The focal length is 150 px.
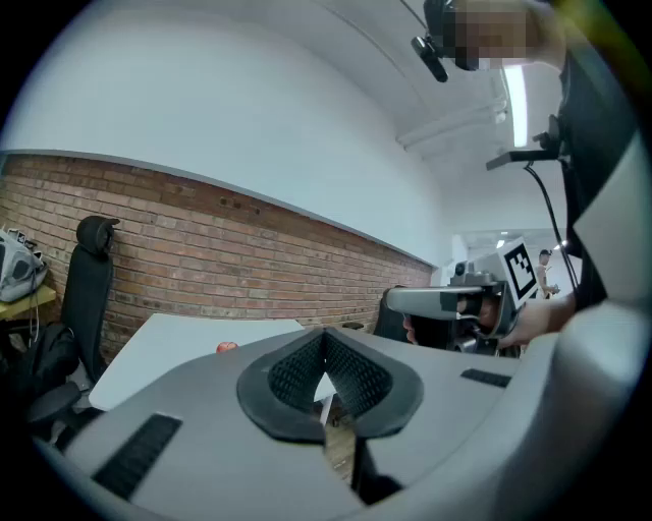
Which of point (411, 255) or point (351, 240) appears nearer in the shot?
point (351, 240)

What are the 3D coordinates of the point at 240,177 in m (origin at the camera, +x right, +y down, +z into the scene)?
(-0.402, -0.385, 0.628)

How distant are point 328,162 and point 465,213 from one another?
10.473ft

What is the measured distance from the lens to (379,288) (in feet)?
5.053

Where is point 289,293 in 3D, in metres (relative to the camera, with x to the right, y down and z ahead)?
(-0.229, 0.226, 0.955)

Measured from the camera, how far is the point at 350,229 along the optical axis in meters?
1.113

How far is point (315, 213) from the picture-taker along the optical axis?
0.891 metres

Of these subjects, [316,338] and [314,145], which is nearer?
[316,338]

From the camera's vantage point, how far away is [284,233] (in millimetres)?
923

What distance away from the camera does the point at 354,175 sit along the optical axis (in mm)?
1078

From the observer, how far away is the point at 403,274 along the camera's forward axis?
1.867m

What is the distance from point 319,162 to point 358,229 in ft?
1.765

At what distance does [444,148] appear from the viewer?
5.388 ft

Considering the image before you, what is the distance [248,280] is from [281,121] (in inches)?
37.60

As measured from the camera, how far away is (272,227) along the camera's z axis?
2.876ft

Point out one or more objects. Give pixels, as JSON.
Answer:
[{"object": "table", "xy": [173, 351]}, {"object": "apple", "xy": [225, 347]}]

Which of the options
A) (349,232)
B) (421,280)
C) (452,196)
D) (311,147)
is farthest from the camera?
(452,196)

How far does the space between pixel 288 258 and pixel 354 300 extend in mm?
709
